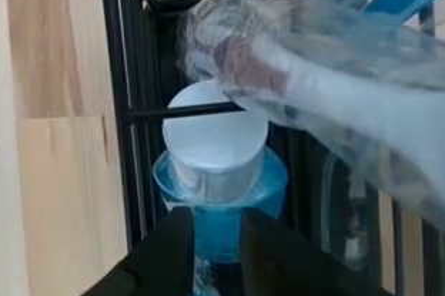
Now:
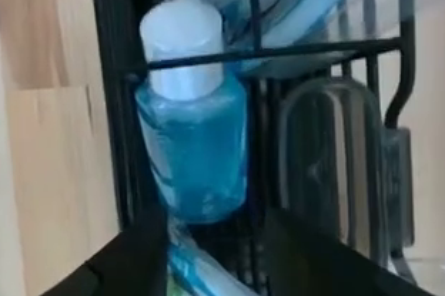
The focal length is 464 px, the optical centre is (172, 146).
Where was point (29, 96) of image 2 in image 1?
[41, 124]
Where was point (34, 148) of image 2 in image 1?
[45, 180]
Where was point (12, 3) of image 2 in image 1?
[25, 26]
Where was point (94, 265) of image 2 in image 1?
on the gripper
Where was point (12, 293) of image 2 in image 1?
out of view
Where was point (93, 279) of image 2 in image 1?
on the gripper
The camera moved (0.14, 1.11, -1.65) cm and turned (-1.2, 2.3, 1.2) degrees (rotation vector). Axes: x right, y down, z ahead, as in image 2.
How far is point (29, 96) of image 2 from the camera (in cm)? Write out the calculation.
In image 1: (41, 124)
Lens distortion: small
With the camera's turn undone = (41, 124) rotated by (1.2, -2.3, -1.2) degrees = (20, 117)
Disparity in y = 117 − 96 = 21 px
Pixels from centre = 117 − 146 = -29 px
Depth = (focal length × move down − pixels from centre × move ahead) / disparity = (464 × 1.11 − (-29) × (-1.65)) / 21 = (515.04 − 47.85) / 21 = 467.19 / 21 = 22.2 cm
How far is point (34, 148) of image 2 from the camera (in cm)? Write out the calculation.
In image 1: (45, 180)
Lens distortion: small
With the camera's turn undone = (45, 180) rotated by (1.2, -2.3, -1.2) degrees = (26, 173)
Disparity in y = 173 − 148 = 25 px
Pixels from centre = 173 − 146 = 27 px
Depth = (focal length × move down − pixels from centre × move ahead) / disparity = (464 × 1.11 − 27 × (-1.65)) / 25 = (515.04 − (-44.55)) / 25 = 559.59 / 25 = 22.4 cm
